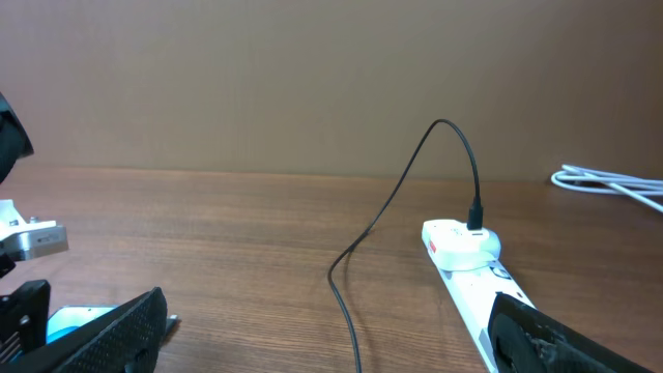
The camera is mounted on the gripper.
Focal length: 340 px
Q1. How should the TCP move, along its own three axes, to reach the socket at 479,310?
A. left by 13.4 centimeters, then up by 15.5 centimeters, then forward by 15.6 centimeters
B. right by 13.4 centimeters, then up by 15.5 centimeters, then forward by 15.6 centimeters
C. right by 13.4 centimeters, then down by 15.5 centimeters, then forward by 15.6 centimeters
D. left by 13.4 centimeters, then down by 15.5 centimeters, then forward by 15.6 centimeters
A1. C.

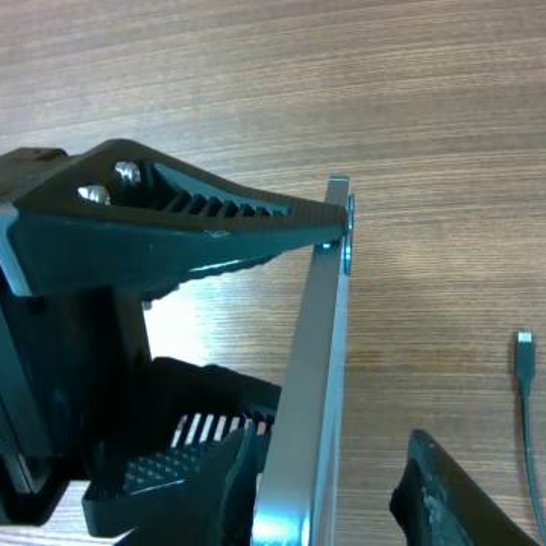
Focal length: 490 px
Q2. How should the TCP move, along its own three axes, to reach the phone at 311,364 in centimetres?
A2. Left by 0.4 centimeters, then up by 1.4 centimeters, then forward by 0.8 centimeters

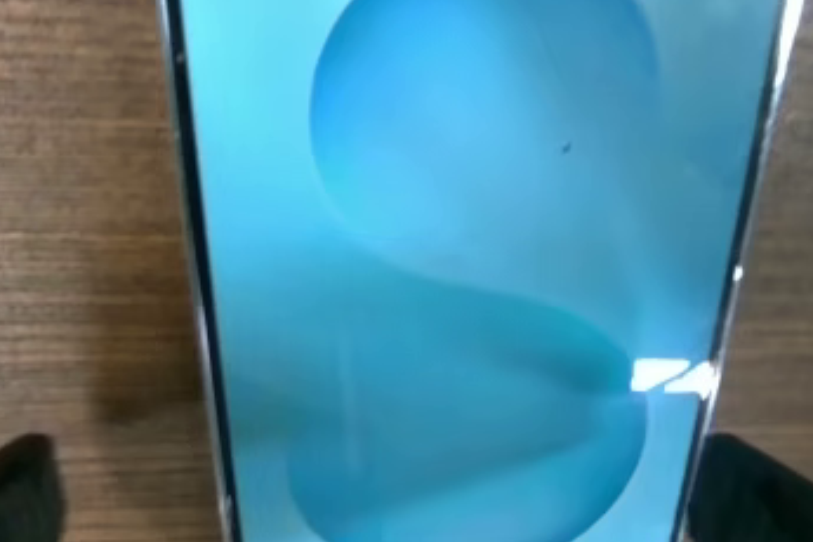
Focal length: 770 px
Q3. How should the TCP move, along its own three axes, to reach the phone at 477,180?
A. right by 1.1 centimeters, then down by 3.8 centimeters, then forward by 0.6 centimeters
B. right by 1.1 centimeters, then up by 3.8 centimeters, then forward by 0.6 centimeters
A3. B.

